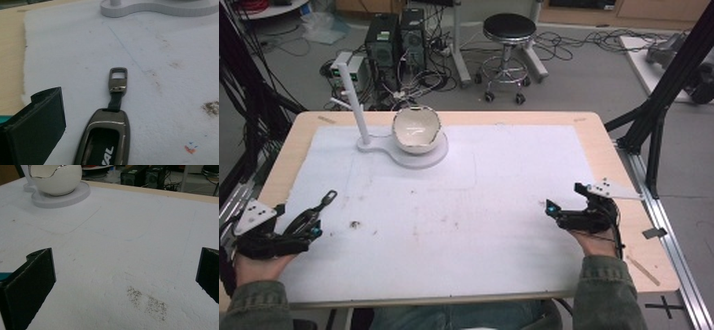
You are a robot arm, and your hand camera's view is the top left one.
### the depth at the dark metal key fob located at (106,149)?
14.2 centimetres

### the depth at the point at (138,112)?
17.6 centimetres

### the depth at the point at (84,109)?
18.6 centimetres

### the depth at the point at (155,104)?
18.0 centimetres

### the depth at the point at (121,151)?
13.7 centimetres

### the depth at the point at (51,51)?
26.5 centimetres

